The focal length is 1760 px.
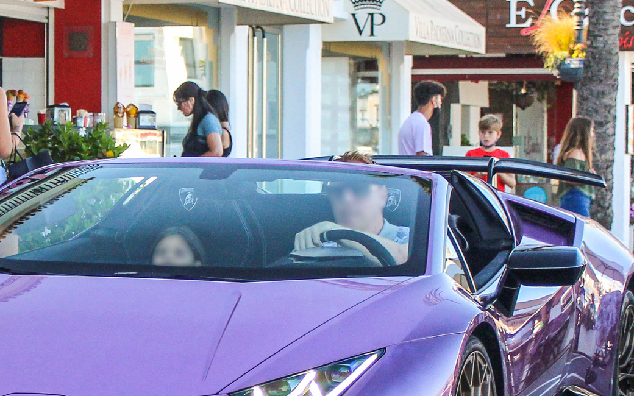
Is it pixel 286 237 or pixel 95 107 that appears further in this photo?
pixel 95 107

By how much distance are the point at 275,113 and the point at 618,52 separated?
17.7 ft

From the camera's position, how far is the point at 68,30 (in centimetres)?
1806

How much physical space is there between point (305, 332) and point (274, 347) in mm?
118

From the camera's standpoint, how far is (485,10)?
2846cm

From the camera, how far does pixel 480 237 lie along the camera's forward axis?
6.25 meters

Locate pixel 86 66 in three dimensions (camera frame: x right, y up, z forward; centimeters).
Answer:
(-236, 136, 1801)

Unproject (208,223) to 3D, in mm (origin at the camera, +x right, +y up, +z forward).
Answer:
(-336, -79, 5489)

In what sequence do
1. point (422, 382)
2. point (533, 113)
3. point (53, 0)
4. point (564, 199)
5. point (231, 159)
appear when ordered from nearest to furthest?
point (422, 382) < point (231, 159) < point (564, 199) < point (53, 0) < point (533, 113)

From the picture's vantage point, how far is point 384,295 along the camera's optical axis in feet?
16.5

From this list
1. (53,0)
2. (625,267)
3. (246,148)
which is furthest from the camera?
(246,148)

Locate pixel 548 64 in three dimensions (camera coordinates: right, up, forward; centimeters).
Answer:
(363, 210, 2839)

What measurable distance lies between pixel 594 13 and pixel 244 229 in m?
14.8

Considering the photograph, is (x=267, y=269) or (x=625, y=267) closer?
(x=267, y=269)

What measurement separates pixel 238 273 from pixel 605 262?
8.21 ft

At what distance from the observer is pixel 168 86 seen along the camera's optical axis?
21149 millimetres

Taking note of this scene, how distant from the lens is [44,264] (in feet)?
17.4

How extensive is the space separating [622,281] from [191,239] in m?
2.55

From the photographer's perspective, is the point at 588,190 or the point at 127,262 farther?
the point at 588,190

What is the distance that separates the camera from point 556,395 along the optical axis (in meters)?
6.29

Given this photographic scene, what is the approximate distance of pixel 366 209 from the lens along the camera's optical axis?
5.60 m

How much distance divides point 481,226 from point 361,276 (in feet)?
3.91

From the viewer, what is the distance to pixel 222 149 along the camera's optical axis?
1364cm
